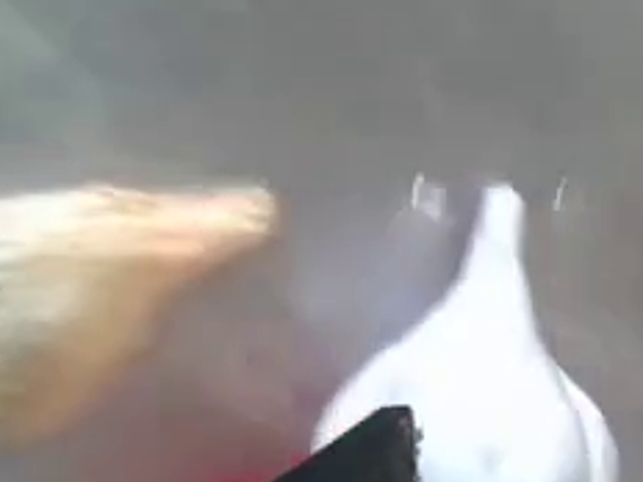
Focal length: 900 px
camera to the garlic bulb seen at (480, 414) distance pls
Around 0.157m.

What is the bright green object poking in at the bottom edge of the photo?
The object poking in at the bottom edge is black, not bright green.

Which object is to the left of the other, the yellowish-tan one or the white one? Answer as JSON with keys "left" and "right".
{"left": "yellowish-tan object", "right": "white object"}

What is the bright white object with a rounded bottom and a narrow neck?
A garlic bulb

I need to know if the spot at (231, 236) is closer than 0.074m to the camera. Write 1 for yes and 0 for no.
0

